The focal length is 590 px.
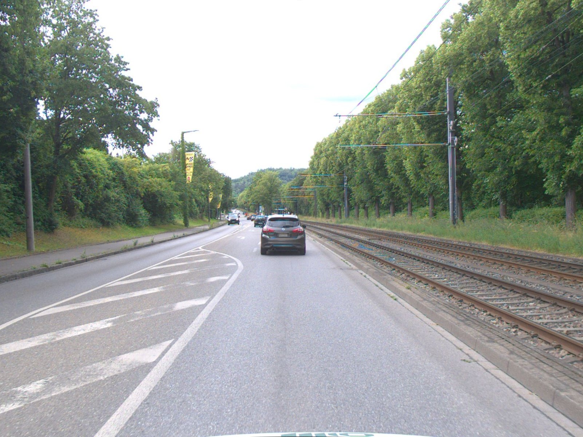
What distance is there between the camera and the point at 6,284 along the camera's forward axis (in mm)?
14831

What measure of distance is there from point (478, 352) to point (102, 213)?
37250 millimetres

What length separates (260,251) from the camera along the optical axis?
80.1ft

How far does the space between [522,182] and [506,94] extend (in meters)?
4.98

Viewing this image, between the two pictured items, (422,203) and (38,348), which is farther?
(422,203)

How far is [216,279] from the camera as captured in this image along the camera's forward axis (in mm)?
14109

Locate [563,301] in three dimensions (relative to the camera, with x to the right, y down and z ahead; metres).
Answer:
(4.87, 1.41, 10.49)

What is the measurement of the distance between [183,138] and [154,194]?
52.9 feet

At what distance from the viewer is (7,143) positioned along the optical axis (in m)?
18.4

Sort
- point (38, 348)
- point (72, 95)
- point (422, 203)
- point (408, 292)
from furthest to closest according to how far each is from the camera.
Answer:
1. point (422, 203)
2. point (72, 95)
3. point (408, 292)
4. point (38, 348)

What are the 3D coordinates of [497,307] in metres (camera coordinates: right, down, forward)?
(3.36, 1.38, 9.56)

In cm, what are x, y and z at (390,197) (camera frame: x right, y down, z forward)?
(1119, -220, 6613)

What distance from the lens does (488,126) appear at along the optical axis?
116 ft

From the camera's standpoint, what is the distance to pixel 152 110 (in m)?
32.0

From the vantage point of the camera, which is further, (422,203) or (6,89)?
(422,203)

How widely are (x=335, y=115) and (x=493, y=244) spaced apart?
16.0 m

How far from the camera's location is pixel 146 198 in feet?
182

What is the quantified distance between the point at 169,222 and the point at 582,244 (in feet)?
172

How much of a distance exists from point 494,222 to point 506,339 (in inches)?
1047

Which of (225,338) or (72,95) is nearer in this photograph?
(225,338)

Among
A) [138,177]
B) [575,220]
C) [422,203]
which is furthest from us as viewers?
[422,203]

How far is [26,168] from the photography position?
97.9ft

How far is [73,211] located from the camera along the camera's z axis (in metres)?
37.0
